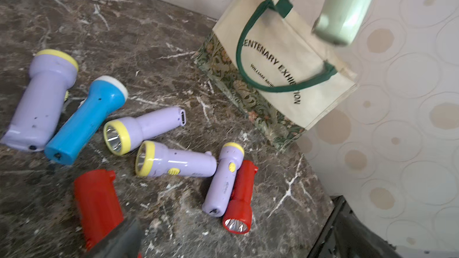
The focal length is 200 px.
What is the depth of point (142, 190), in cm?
27.3
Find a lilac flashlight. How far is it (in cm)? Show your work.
Position in the image: (231, 157)
Opposite edges: (213, 176), (233, 183)
Size in the image = √((233 − 213)² + (183 − 176)²) = 21 px
Real size ≈ 3.5 cm
Depth = focal length × real size / size in the image = 200 × 3.5 / 21 = 33.3 cm
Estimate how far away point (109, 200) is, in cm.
21.6
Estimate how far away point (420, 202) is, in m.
0.497
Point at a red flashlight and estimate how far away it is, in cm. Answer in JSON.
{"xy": [237, 219], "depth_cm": 29.4}
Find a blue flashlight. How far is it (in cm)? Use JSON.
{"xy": [106, 97], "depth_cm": 26.9}
